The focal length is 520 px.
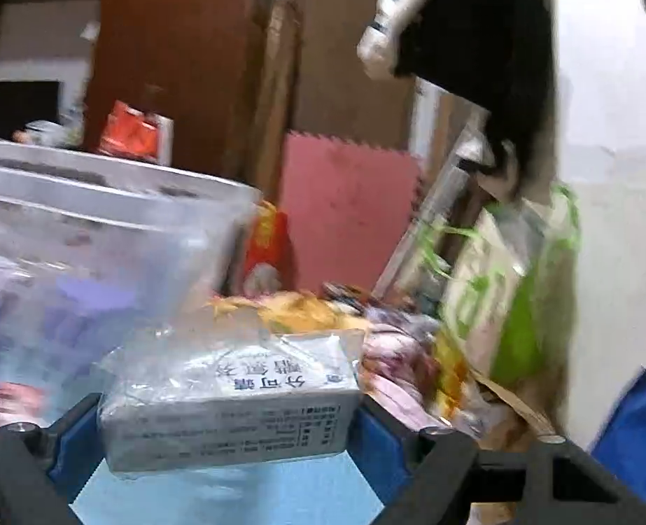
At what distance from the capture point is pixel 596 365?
0.75 m

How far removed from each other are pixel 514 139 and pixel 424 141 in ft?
5.30

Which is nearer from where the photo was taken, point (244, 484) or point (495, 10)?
point (244, 484)

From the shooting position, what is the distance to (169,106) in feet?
7.56

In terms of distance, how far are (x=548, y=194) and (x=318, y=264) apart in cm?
173.3

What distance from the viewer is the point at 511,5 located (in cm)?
113.7

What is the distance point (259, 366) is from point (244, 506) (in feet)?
0.43

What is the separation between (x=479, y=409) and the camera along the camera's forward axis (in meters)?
0.94

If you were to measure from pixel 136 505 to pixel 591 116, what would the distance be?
101.8cm

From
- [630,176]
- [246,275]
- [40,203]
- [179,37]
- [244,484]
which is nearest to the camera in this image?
[40,203]

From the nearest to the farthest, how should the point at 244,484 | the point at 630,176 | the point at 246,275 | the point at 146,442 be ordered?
1. the point at 146,442
2. the point at 244,484
3. the point at 630,176
4. the point at 246,275

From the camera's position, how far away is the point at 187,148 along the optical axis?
2.33 meters

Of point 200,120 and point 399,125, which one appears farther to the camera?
point 399,125

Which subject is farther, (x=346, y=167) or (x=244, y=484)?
(x=346, y=167)

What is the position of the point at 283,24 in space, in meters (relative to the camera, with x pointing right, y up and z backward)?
(-0.170, 1.265, -2.583)

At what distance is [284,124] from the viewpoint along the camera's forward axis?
267.8cm

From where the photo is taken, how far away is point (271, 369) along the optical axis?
4.99 inches

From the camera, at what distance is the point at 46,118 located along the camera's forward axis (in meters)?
2.57

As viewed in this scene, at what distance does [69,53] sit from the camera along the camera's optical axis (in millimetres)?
2711

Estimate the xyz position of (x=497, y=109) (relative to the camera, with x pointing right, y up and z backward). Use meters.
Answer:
(0.424, 0.357, -1.156)

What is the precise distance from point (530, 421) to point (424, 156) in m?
2.29

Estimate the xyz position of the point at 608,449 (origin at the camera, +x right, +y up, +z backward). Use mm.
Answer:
(299, -182, -450)

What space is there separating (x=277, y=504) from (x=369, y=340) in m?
0.82
